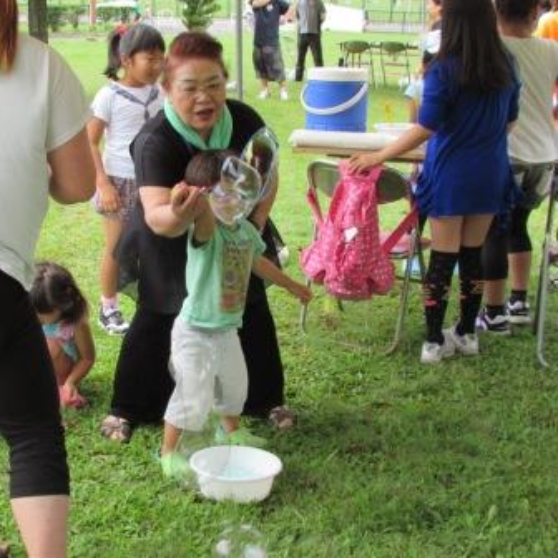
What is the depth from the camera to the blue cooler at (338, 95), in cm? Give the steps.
Edge pixels: (300, 99), (368, 99)
Physical span parallel to the image plane: about 31.8 cm
Span in pixels = 368 - 300 = 68 px
Focal length: about 920 px
Depth = focal length * physical span / span in pixels = 920 * 31.8 / 68 = 430.2 cm
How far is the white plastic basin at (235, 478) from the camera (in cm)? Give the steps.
Edge pixels: (189, 467), (282, 467)
Physical span parallel to the image plane: about 28.8 cm
Span in pixels = 282 - 189 = 93 px
Depth = focal length * physical span / span in pixels = 920 * 28.8 / 93 = 284.9 cm
